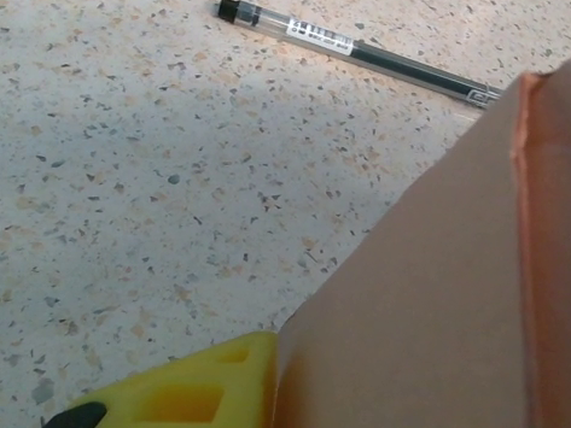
In this image, the depth of the point at (x=126, y=9) is roughly 6.4 inches.
The point at (x=379, y=133) has a depth from the camera of 6.8 inches.
From where the picture was taken, the point at (x=161, y=411) is about 2.9 inches away.
In this image, the depth of the point at (x=150, y=356) is roughly 4.7 inches.
The distance of the point at (x=277, y=129) from the point at (x=150, y=356) is about 3.2 inches.
In this image, the depth of the point at (x=27, y=4) is roughly 5.9 inches.
The direct distance between the point at (x=27, y=4) and the point at (x=161, y=411) works out to 5.6 inches.
From the viewpoint, the point at (x=277, y=129) is farther than the point at (x=266, y=320) by approximately 1.1 inches.
